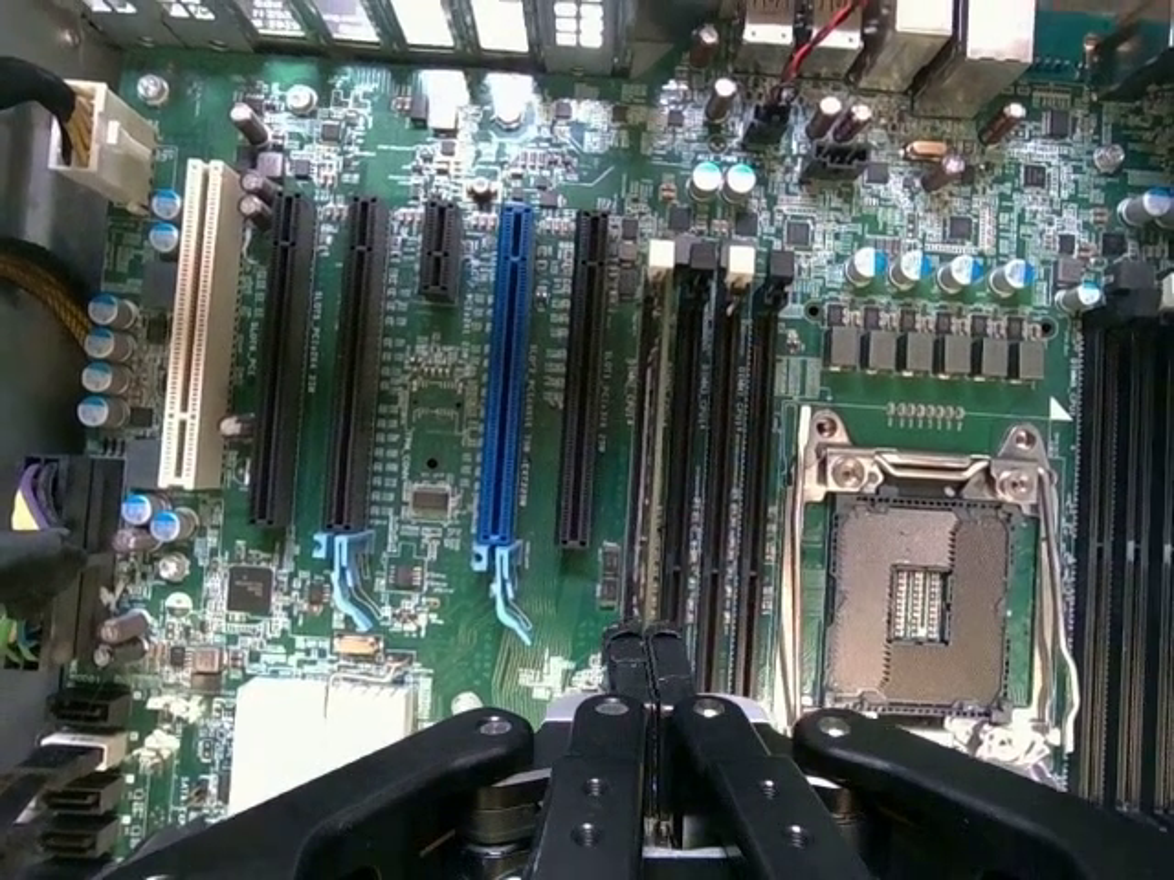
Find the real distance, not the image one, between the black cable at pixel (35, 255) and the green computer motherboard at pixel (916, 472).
approx. 23.4 cm
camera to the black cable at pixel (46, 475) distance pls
approx. 16.9 cm
